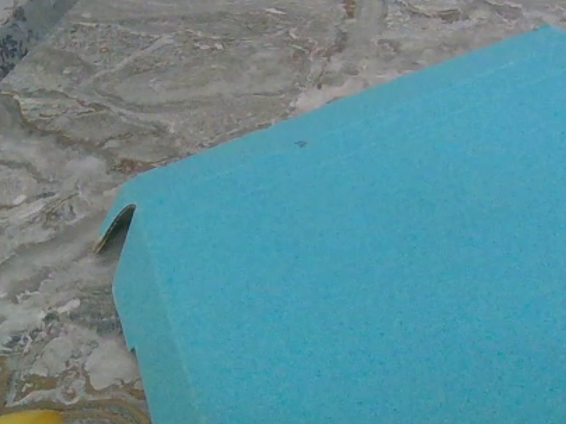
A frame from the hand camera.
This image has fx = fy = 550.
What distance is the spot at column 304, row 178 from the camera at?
Looks like 19cm.

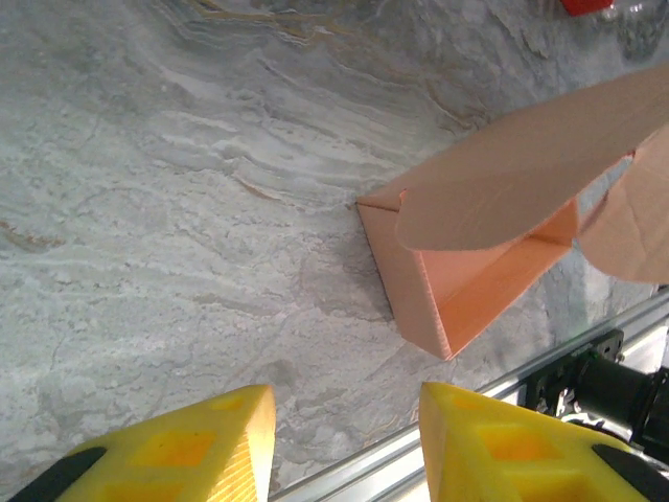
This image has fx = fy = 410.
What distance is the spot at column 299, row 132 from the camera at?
Looks like 21cm.

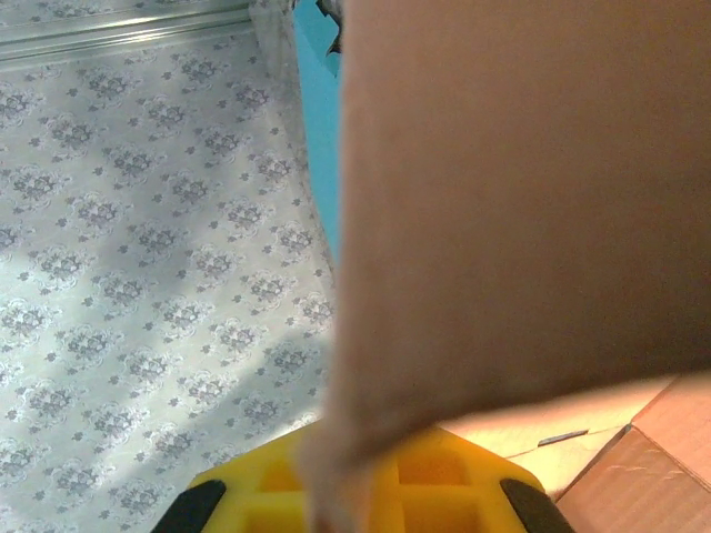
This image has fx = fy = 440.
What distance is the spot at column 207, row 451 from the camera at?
Looks like 63cm.

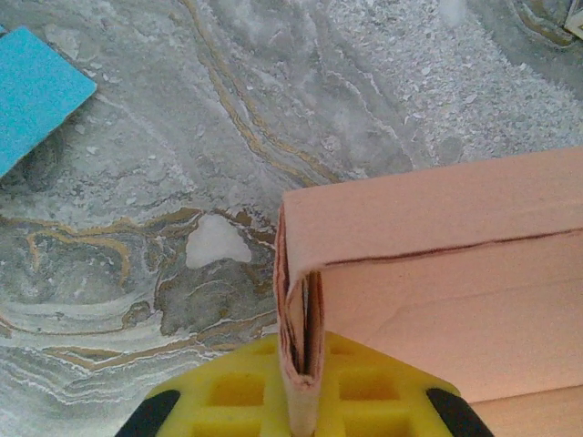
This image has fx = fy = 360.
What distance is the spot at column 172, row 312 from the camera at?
Looks like 12cm.

